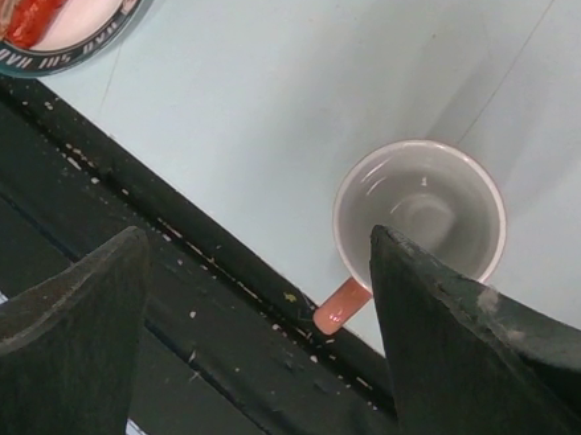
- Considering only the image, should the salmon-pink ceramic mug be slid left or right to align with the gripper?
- Left
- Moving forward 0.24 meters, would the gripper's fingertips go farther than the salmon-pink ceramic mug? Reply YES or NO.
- YES
